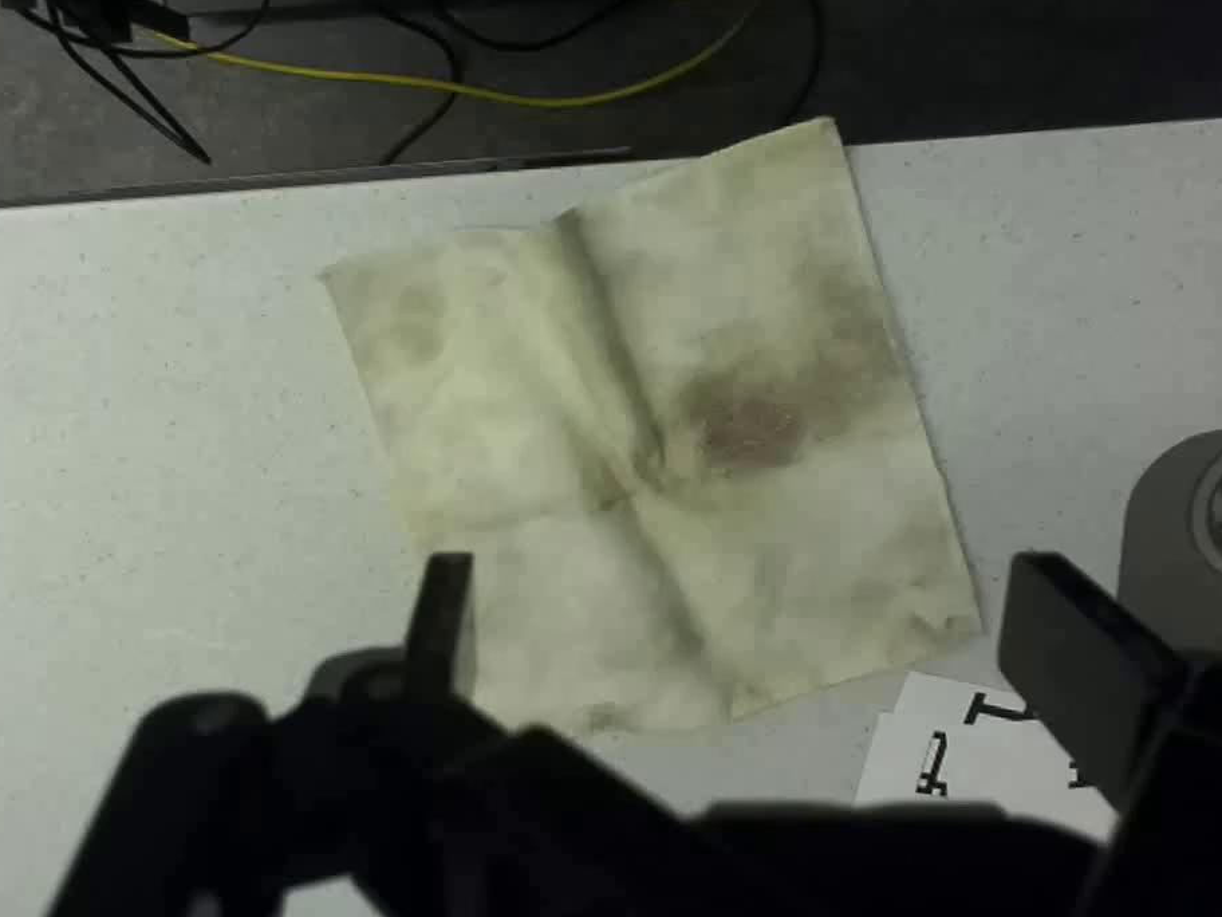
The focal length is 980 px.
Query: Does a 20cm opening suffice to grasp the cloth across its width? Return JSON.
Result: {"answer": false}
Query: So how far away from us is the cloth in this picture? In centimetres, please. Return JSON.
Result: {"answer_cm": 49.7}
